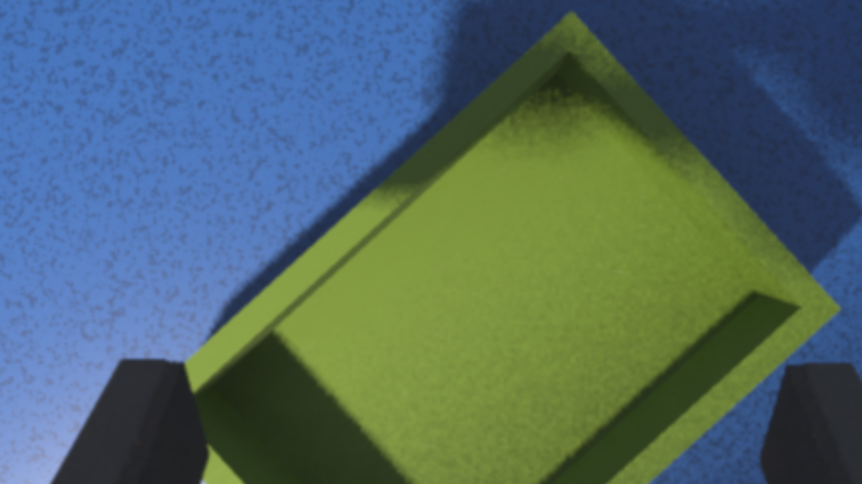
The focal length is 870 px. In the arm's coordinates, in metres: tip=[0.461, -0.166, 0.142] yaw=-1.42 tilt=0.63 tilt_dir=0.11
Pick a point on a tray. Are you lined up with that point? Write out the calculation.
Tray: at (494, 355)
Spot straight below the gripper: (474, 334)
Error right in the picture ≈ 0.005 m
Error up in the picture ≈ -0.006 m
Picture right, in the arm's axes = (cos(yaw), sin(yaw)) = (cos(-1.42), sin(-1.42)) = (0.150, -0.989)
Picture up, in the arm's axes = (-sin(yaw), cos(yaw)) = (0.989, 0.150)
Move = error right × picture right + error up × picture up = 0.005 × (0.150, -0.989) + (-0.006) × (0.989, 0.150) = (-0.005, -0.006) m
Goal = tip + move = (0.461, -0.166) + (-0.005, -0.006) = (0.456, -0.172) m
Distance to move = √((-0.005)² + (-0.006)²) = 0.008 m
Lined up (within 0.02 m)? 0.008 < 0.02, so yes
